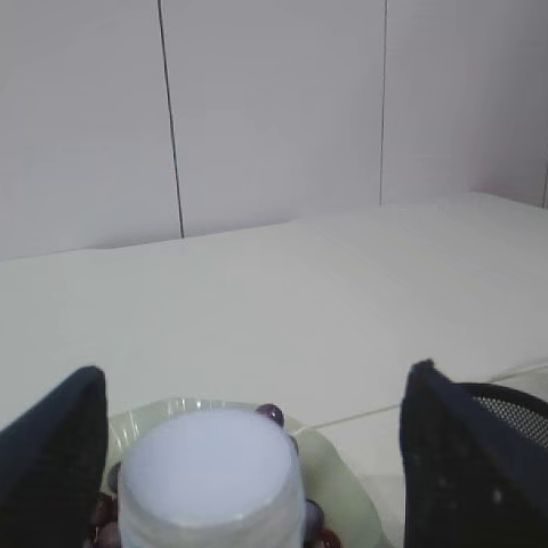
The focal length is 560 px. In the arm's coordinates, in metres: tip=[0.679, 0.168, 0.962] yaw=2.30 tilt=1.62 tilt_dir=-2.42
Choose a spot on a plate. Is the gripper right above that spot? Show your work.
Plate: pixel (331, 484)
Where the gripper would land: (254, 425)
Error right in the picture ≈ 0.044 m
Error up in the picture ≈ 0.167 m, ignoring height (the point only appears below the landing spot because of the viewpoint)
Picture right, in the arm's axes = (cos(yaw), sin(yaw)) = (cos(2.30), sin(2.30)) = (-0.666, 0.746)
Picture up, in the arm's axes = (-sin(yaw), cos(yaw)) = (-0.746, -0.666)
Move = error right × picture right + error up × picture up = 0.044 × (-0.666, 0.746) + 0.167 × (-0.746, -0.666) = (-0.154, -0.078) m
Goal = tip + move = (0.679, 0.168) + (-0.154, -0.078) = (0.525, 0.090) m
Distance to move = √((-0.154)² + (-0.078)²) = 0.173 m
Lined up (within 0.02 m)? 0.173 ≥ 0.02, so no
